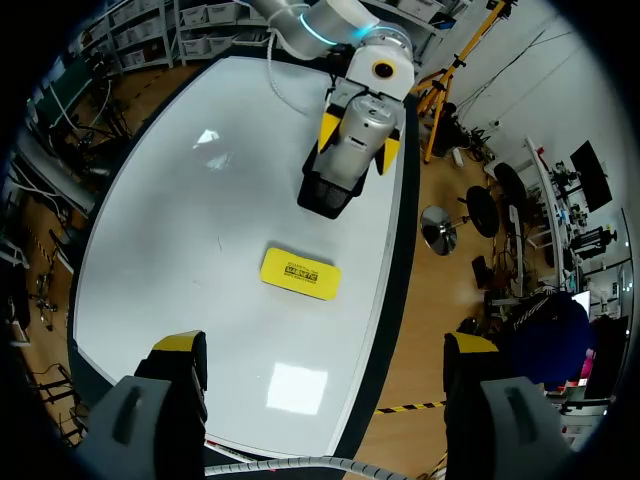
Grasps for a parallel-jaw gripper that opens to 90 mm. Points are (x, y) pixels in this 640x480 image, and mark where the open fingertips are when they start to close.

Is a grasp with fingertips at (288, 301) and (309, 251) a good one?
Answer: Yes

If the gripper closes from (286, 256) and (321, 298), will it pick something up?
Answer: No

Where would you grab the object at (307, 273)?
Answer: [[292, 298], [306, 254]]

